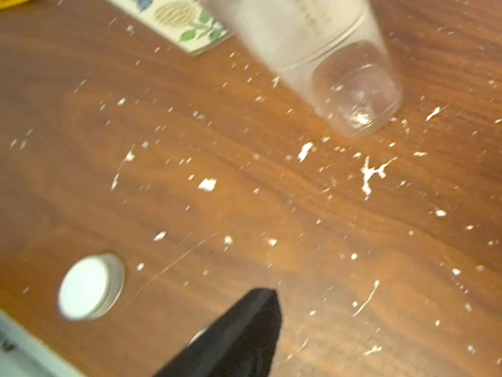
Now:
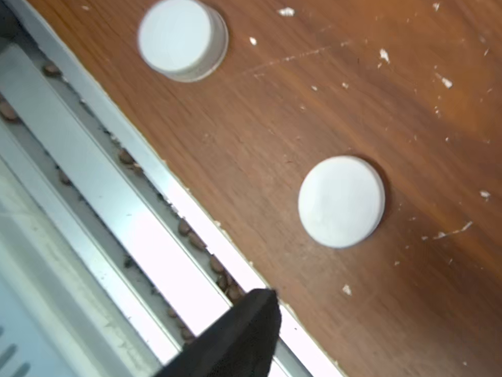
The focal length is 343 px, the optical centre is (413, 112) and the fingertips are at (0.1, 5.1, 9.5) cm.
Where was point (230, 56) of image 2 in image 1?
[127, 284]
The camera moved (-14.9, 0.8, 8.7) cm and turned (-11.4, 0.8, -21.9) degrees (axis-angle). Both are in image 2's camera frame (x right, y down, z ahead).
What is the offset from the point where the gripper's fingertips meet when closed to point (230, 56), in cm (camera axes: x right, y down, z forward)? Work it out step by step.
Same point in image 1: (127, 284)
Lens distortion: small
With the camera's turn undone = (127, 284) rotated by (11.4, -0.8, 21.9) degrees = (102, 96)
Shift in x = 102 - 230 = -128 px
Pixels from centre = 102 - 413 = -311 px
Depth = (focal length * move right - pixels from centre * move ahead) / shift = (343 * (-14.9) - (-311) * 8.7) / (-128) = (-5110.7 - (-2705.7)) / (-128) = -2405 / (-128) = 18.8 cm
Right of the camera ≈ -10.1 cm
Down from the camera ≈ -2.9 cm
From the fingertips = (right, down, depth) - fingertips = (-10.1, -2.9, 18.8) - (0.1, 5.1, 9.5) = (-10.2, -8.0, 9.3) cm
Between the fingers? no
